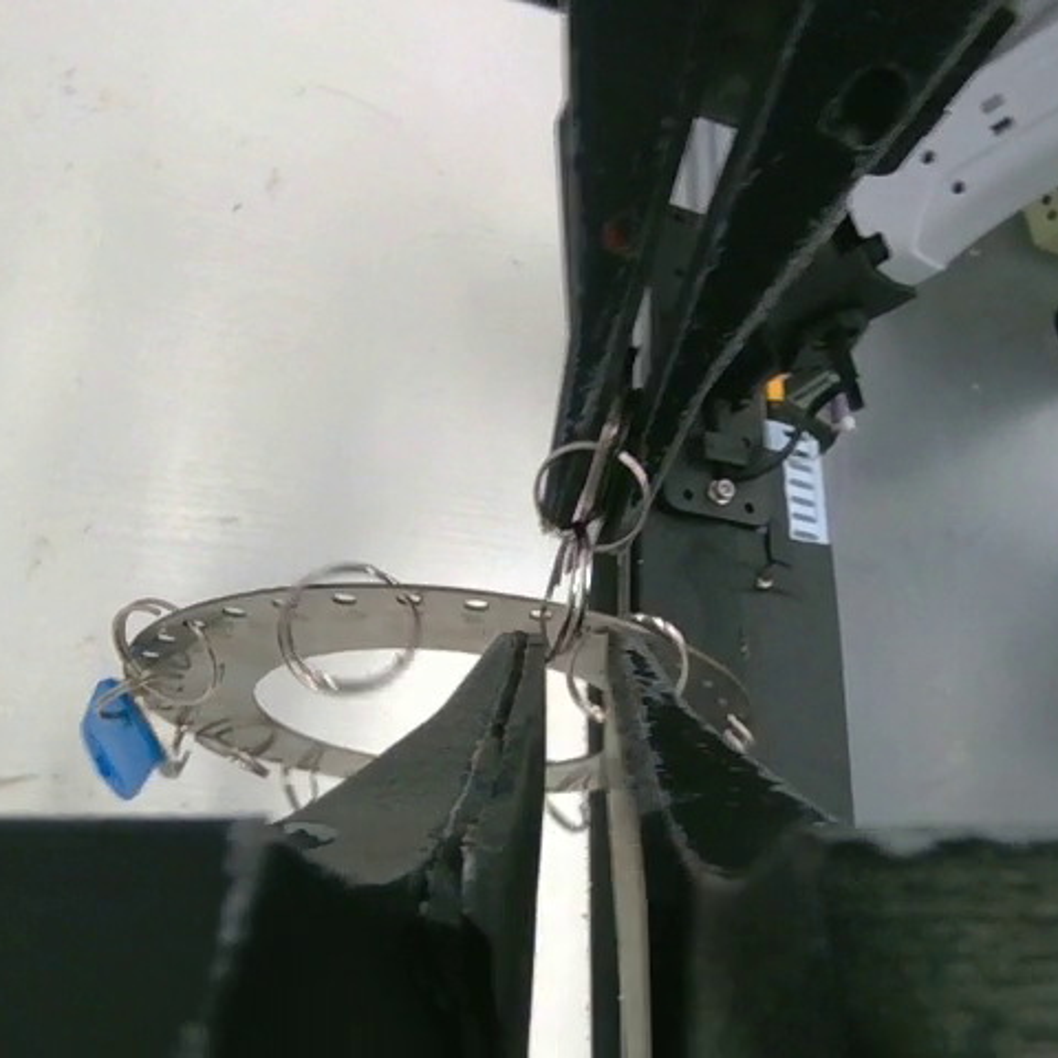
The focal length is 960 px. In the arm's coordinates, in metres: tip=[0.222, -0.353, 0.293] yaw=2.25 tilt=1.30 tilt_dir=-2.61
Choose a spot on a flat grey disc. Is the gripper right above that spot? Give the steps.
Flat grey disc: at (490, 607)
Going straight down, the gripper lands at: (268, 819)
Error right in the picture ≈ -0.006 m (measured in the arm's xy plane; from this camera angle, the point appears right of the landing spot)
Error up in the picture ≈ 0.013 m
Picture right, in the arm's axes = (cos(yaw), sin(yaw)) = (cos(2.25), sin(2.25)) = (-0.628, 0.778)
Picture up, in the arm's axes = (-sin(yaw), cos(yaw)) = (-0.778, -0.628)
Move = error right × picture right + error up × picture up = -0.006 × (-0.628, 0.778) + 0.013 × (-0.778, -0.628) = (-0.006, -0.013) m
New position = tip + move = (0.222, -0.353) + (-0.006, -0.013) = (0.216, -0.366) m
Length of the move = √((-0.006)² + (-0.013)²) = 0.014 m
Lined up (within 0.02 m)? 0.014 < 0.02, so yes
